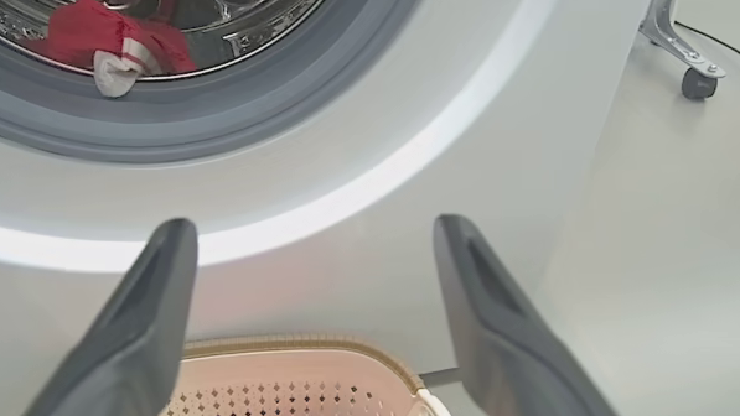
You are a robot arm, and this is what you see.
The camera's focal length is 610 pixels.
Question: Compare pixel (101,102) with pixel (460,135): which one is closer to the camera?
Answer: Pixel (101,102).

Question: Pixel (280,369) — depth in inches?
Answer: About 17.7 in.

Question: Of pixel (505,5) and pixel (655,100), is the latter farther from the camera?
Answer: Yes.

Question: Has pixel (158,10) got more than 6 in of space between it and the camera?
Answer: Yes.

